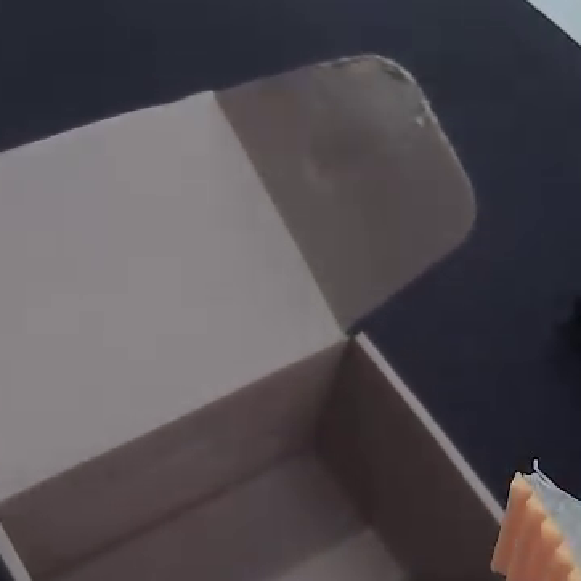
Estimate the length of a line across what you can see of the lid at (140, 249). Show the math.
Physical size ≈ 12.6 cm
Edge pixels: (83, 127), (211, 400)
Size in the image = √((211 - 83)² + (400 - 127)²) = 302 px
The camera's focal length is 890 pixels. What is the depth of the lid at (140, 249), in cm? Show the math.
Depth = focal length × physical size / size in the image = 890 × 12.6 / 302 = 37.1 cm
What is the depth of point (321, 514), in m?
0.419
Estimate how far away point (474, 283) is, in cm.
51.9
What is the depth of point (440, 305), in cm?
50.6
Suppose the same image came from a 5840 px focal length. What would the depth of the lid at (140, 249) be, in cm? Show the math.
Depth = focal length × physical size / size in the image = 5840 × 12.6 / 302 = 243.7 cm
